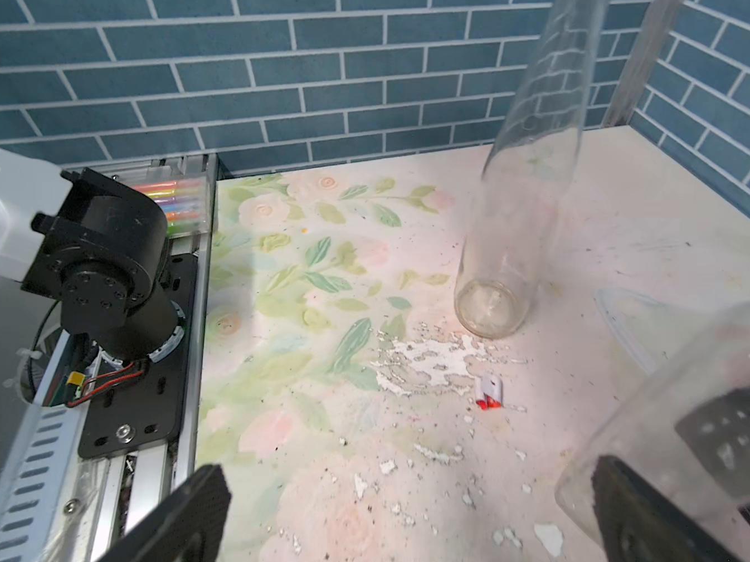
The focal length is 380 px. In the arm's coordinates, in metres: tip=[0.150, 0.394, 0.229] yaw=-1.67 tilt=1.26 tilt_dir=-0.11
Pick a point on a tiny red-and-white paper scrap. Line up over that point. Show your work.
Tiny red-and-white paper scrap: pixel (489, 391)
Spot straight below the gripper: below the picture
Error right in the picture: about 0.087 m
Error up in the picture: about 0.131 m
Picture right, in the arm's axes = (cos(yaw), sin(yaw)) = (cos(-1.67), sin(-1.67)) = (-0.099, -0.995)
Picture up, in the arm's axes = (-sin(yaw), cos(yaw)) = (0.995, -0.099)
Move = error right * picture right + error up * picture up = 0.087 * (-0.099, -0.995) + 0.131 * (0.995, -0.099) = (0.122, -0.100) m
Goal = tip + move = (0.150, 0.394) + (0.122, -0.100) = (0.272, 0.294) m
Distance to move = sqrt(0.122^2 + (-0.100)^2) = 0.158 m
Lined up before moving (within 0.02 m)? 0.158 >= 0.02, so no
